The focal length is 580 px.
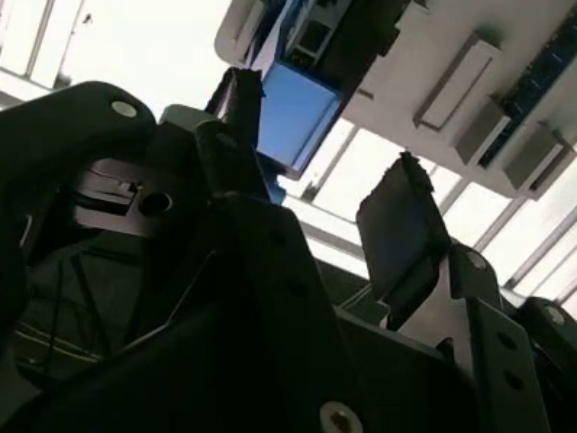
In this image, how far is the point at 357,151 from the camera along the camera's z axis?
344 millimetres

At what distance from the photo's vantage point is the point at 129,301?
1436mm

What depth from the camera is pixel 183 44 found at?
1.007 feet

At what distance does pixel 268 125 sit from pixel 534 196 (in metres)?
0.221

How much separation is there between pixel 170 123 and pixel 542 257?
340 mm

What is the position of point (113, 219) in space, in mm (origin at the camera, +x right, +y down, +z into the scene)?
(-31, 0, 102)

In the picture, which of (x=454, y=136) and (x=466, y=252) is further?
(x=454, y=136)

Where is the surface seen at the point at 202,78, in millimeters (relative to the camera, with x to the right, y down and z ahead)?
(-48, -77, 318)

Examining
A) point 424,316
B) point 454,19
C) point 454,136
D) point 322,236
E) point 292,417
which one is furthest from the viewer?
point 322,236

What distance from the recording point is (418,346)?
95 millimetres

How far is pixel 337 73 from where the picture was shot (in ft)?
0.507

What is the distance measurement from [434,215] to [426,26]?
0.190 m

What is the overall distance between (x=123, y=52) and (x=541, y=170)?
239 mm

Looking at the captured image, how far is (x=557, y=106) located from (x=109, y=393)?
31.7 centimetres

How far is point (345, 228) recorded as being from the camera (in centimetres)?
37.7

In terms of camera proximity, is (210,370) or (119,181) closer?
(210,370)

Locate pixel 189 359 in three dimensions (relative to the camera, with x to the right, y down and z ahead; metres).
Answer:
(-0.013, 0.018, 0.074)

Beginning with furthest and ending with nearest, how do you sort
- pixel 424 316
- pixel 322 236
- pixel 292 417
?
pixel 322 236, pixel 424 316, pixel 292 417

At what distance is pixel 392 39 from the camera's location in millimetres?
150

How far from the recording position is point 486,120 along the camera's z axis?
31.0 cm

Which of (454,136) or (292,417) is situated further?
(454,136)

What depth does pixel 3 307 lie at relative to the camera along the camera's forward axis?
61 millimetres
